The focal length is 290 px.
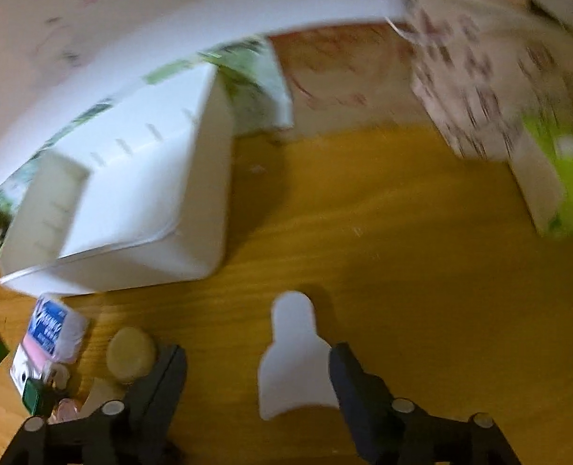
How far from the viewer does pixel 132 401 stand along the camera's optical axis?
0.066m

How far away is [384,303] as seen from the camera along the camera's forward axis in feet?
0.656

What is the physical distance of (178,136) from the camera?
1.220ft

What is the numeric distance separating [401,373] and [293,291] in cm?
10.0

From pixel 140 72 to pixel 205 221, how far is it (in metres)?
0.240

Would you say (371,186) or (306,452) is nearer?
(306,452)

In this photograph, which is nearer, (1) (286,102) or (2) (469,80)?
(2) (469,80)

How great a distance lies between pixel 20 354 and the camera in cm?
22.8

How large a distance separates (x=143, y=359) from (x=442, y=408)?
0.232 meters

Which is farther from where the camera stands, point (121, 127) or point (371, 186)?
point (121, 127)

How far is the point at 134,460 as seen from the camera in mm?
48

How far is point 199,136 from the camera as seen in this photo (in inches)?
8.64

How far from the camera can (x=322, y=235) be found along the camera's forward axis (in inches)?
9.49

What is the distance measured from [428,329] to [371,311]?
45 millimetres

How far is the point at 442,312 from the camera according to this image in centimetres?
18.6

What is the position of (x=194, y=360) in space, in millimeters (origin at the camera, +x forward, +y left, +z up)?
(207, 72, -100)

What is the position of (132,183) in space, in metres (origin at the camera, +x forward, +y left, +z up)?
(0.351, 0.205, 0.073)

